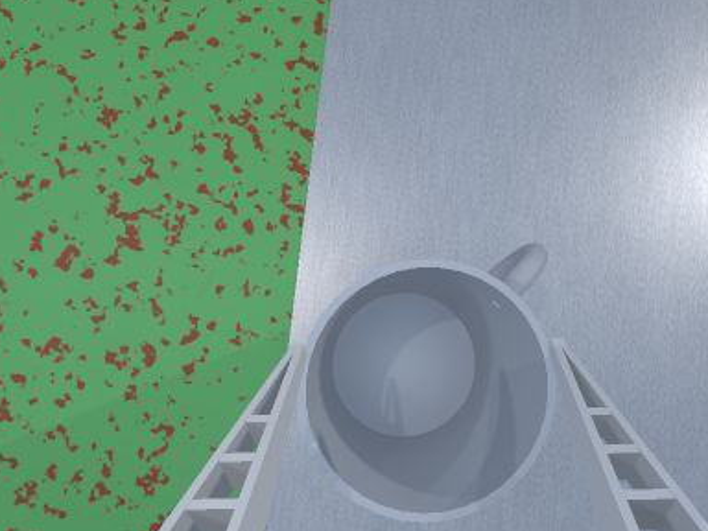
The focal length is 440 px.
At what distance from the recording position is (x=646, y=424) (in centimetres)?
24.1

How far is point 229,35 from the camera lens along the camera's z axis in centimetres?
29.0

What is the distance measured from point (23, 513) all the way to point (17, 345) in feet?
0.291

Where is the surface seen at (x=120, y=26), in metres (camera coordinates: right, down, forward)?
(-0.124, -0.129, 0.293)

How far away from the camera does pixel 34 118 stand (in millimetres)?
287

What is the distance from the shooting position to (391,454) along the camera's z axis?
206mm

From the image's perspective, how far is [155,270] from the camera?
271mm

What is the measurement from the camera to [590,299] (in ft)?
0.837

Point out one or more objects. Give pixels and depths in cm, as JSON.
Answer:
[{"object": "mug", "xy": [430, 386], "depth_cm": 24.8}]

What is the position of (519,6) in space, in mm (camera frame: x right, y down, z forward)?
(109, -160, 286)

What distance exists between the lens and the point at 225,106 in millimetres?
284

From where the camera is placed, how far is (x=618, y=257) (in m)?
0.259
